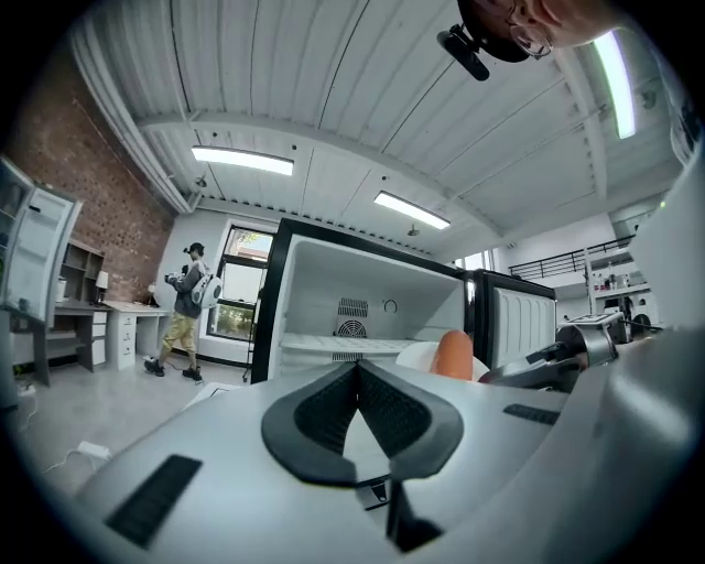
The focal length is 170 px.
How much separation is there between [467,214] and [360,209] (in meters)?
1.704

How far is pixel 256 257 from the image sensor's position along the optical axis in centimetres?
295.4

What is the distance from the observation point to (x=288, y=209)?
2859 millimetres

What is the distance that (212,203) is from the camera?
2.390m

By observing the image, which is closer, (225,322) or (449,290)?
(449,290)

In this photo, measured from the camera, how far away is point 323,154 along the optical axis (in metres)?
1.670

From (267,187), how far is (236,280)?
179.0 cm

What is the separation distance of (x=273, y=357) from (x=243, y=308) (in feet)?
10.970

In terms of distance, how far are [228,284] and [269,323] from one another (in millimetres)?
3408

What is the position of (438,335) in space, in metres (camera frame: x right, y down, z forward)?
(0.212, 0.137, 0.378)

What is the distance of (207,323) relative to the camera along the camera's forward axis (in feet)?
8.208

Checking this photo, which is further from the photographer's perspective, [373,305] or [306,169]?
[306,169]

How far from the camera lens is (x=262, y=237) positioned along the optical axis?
3.041 metres

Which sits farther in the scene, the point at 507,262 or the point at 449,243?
the point at 507,262

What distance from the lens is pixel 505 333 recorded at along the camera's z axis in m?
0.293

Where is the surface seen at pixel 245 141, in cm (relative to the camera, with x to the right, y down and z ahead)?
(-127.7, -163.6, 139.7)

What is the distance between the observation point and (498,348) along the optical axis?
27.6 centimetres

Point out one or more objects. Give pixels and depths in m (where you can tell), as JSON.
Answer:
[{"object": "plate", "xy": [419, 356], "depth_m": 0.225}, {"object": "person", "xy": [186, 308]}]
